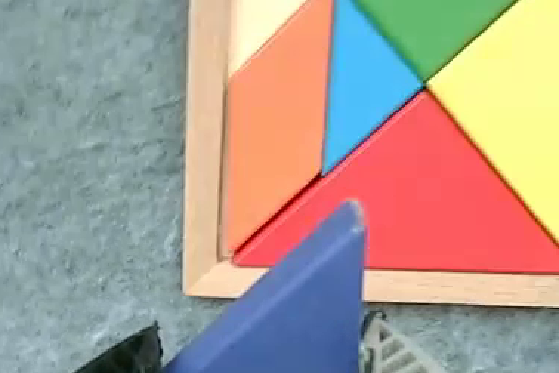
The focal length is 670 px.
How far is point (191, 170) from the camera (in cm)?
18.6
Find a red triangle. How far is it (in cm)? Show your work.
Position in the image: (442, 212)
Edge pixels: (405, 268), (409, 102)
Size in pixels = sqrt((409 - 405)^2 + (268 - 102)^2) = 166 px
Physical size: about 4.5 cm
Distance from the camera = focal length * physical size / size in pixels = 670 * 4.5 / 166 = 18.2 cm
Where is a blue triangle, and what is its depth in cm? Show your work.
Position in the image: (373, 82)
Edge pixels: (330, 79), (420, 86)
Size in pixels = sqrt((420 - 330)^2 + (86 - 79)^2) = 90 px
Physical size: about 2.3 cm
Distance from the camera = focal length * physical size / size in pixels = 670 * 2.3 / 90 = 17.1 cm
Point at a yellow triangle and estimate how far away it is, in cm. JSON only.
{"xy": [534, 89], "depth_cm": 17.3}
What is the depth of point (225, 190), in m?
0.186
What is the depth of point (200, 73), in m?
0.179
